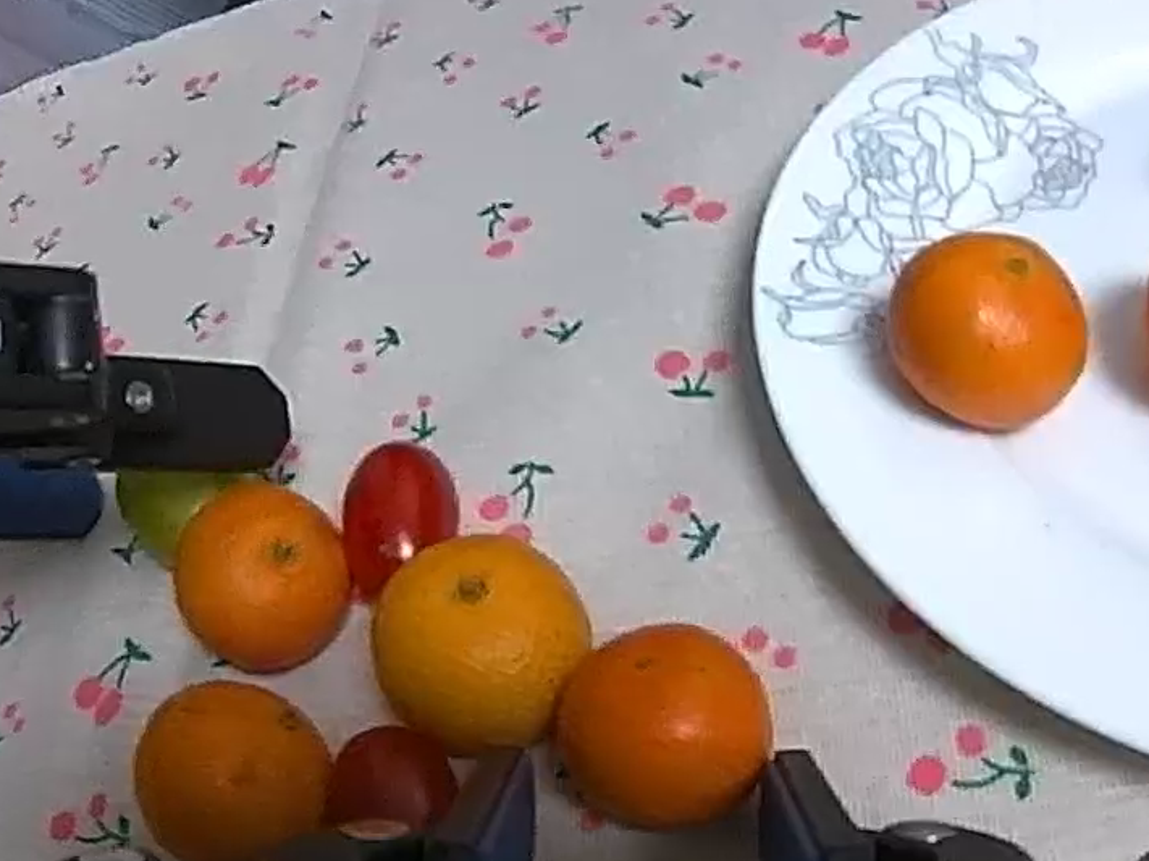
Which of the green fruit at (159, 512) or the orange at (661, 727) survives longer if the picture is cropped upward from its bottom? The green fruit.
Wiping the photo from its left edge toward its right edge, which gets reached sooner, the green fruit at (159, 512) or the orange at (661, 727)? The green fruit.
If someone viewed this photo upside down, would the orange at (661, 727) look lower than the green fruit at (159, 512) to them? No.
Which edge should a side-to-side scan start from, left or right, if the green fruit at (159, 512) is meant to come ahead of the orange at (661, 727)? Left.
